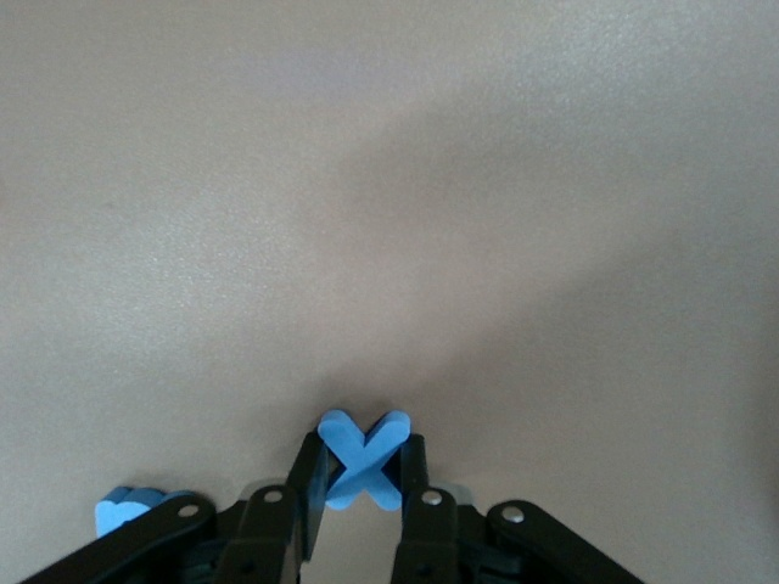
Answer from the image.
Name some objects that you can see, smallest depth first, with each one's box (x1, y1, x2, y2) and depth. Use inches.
- blue foam piece: [318, 410, 410, 511]; 5.8 in
- blue foam piece: [95, 487, 186, 538]; 6.2 in

